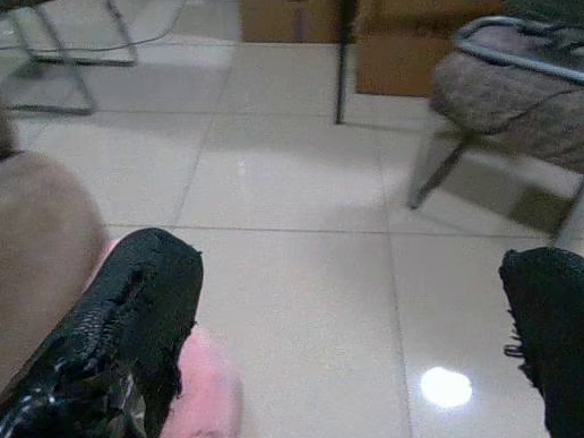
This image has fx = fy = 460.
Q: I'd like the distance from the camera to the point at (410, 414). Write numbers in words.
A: Thirty-two inches.
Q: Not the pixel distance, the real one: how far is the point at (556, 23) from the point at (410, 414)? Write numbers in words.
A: Thirty-three inches.
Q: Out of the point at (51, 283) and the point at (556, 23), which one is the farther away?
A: The point at (556, 23).
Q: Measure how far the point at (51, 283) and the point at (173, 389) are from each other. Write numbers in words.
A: Twenty-four inches.
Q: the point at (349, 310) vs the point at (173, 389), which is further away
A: The point at (349, 310).
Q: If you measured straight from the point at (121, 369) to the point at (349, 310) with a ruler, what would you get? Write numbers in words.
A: Thirty-seven inches.
